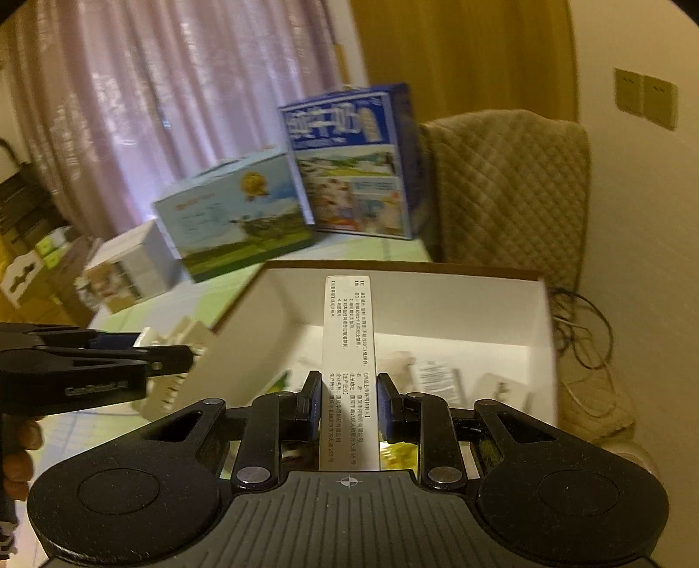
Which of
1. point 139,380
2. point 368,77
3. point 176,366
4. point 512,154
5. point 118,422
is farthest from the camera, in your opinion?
point 512,154

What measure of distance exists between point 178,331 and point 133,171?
1.639m

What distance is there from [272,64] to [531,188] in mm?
1166

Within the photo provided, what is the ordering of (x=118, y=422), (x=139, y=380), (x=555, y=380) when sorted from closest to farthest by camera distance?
(x=139, y=380), (x=555, y=380), (x=118, y=422)

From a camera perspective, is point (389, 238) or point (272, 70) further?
point (272, 70)

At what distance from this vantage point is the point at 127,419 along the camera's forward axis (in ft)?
1.339

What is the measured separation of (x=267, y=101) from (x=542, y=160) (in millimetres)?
1175

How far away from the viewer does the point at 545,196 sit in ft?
2.051

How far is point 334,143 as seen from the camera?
52.5cm

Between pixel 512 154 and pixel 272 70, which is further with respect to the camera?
pixel 272 70

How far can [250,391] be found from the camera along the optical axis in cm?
40.1

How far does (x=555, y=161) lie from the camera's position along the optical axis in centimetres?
57.6

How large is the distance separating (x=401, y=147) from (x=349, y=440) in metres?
0.478

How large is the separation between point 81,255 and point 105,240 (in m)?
0.479

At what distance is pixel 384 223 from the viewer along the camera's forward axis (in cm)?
59.5

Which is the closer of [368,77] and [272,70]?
[368,77]

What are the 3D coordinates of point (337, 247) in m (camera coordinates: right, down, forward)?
(-0.020, -0.106, 0.629)

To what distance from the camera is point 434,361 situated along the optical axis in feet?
1.266

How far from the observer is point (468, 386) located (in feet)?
1.143

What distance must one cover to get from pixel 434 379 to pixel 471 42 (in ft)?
2.092

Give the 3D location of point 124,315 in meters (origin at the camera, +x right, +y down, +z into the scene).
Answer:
(-0.520, 0.029, 0.632)

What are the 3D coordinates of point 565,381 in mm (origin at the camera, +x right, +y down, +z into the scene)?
(510, 184, 629)

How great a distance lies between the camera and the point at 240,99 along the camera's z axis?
48.13 inches
